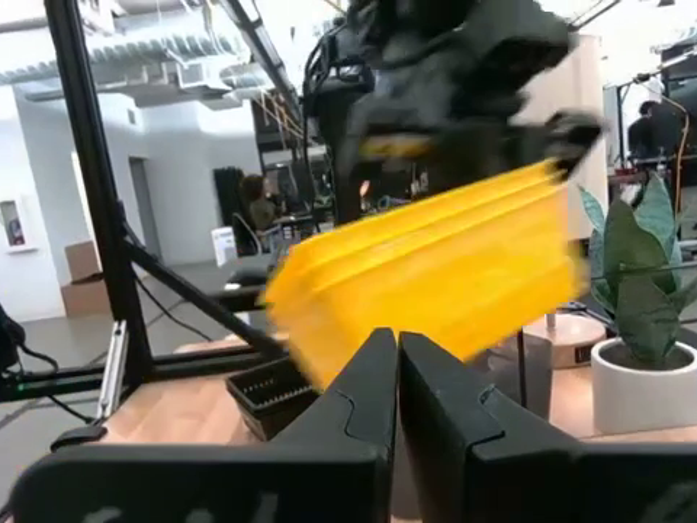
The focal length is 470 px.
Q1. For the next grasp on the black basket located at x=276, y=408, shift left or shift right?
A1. Left

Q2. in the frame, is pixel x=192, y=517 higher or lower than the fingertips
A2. Lower

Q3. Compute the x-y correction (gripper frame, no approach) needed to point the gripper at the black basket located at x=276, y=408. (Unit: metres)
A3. 0.094 metres left and 0.263 metres down

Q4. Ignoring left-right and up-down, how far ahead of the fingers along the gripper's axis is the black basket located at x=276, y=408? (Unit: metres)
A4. About 0.318 metres

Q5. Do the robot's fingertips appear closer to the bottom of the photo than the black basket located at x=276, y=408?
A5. No

